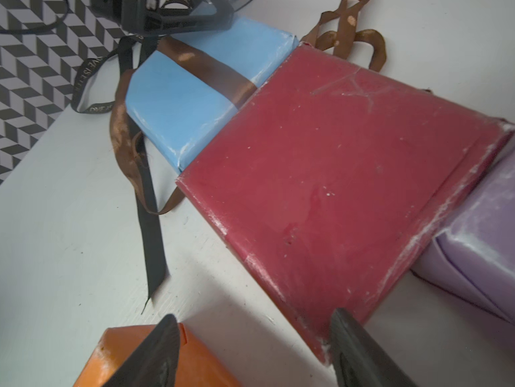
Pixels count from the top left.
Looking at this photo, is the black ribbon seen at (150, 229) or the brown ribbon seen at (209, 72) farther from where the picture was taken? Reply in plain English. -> From the camera's viewpoint, the farther of the black ribbon seen at (150, 229) and the brown ribbon seen at (209, 72) is the black ribbon.
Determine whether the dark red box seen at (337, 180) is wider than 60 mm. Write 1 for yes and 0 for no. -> 1
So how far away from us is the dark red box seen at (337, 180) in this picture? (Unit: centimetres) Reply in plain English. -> From where the picture was taken, the dark red box seen at (337, 180) is about 12 cm away.
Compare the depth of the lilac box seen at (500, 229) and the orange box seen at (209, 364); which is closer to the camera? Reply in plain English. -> Of the lilac box seen at (500, 229) and the orange box seen at (209, 364), the one in front from the camera's view is the lilac box.
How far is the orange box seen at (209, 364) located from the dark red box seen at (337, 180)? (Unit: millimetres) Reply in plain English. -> The orange box seen at (209, 364) and the dark red box seen at (337, 180) sit about 148 mm from each other.
